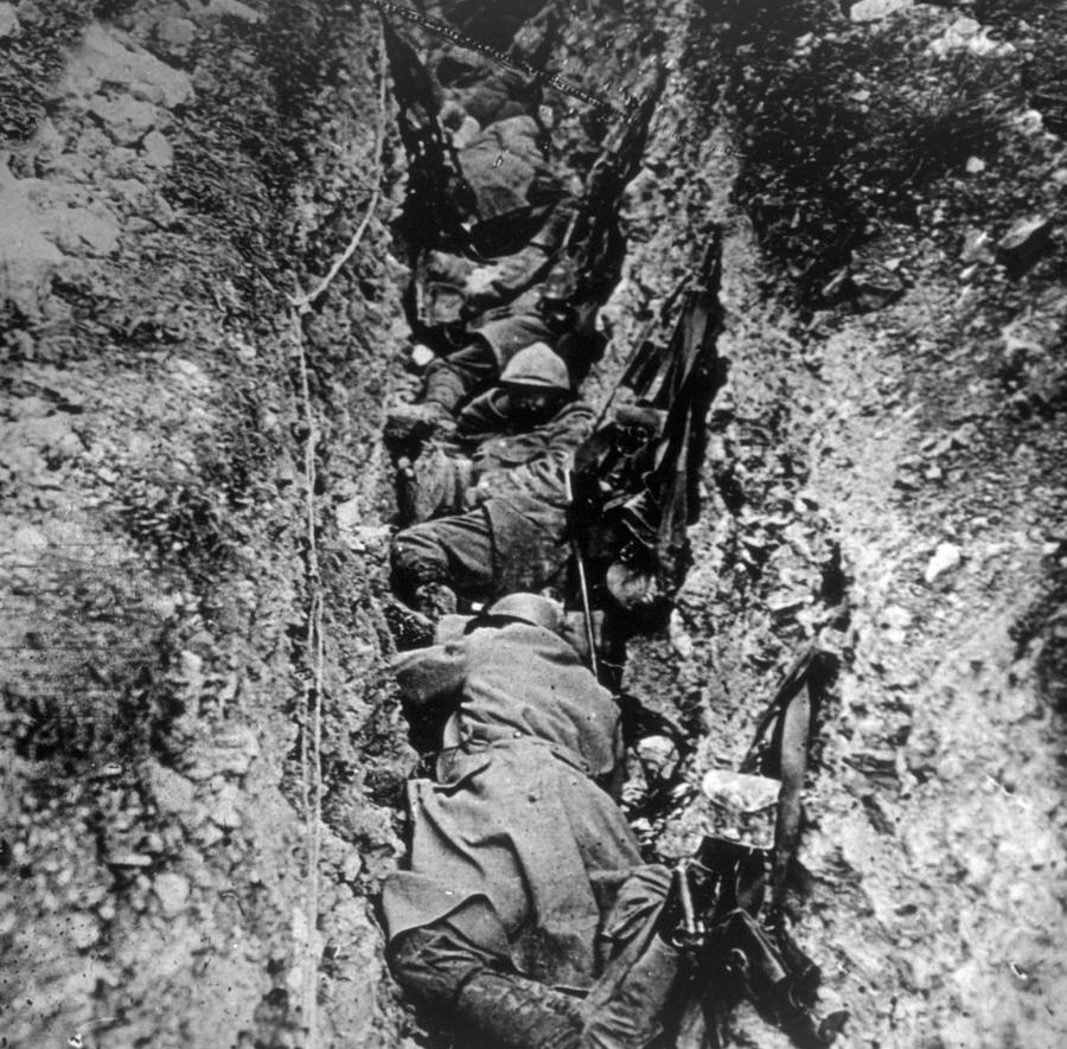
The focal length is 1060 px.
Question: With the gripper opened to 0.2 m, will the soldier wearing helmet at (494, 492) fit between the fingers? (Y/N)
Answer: N.

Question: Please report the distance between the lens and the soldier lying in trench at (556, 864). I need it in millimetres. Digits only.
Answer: 2338

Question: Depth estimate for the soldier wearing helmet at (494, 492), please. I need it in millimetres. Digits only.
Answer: 2894

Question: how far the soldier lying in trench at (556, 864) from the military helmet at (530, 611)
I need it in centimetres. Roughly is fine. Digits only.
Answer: 65

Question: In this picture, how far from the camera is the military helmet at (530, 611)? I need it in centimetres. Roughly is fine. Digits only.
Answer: 270

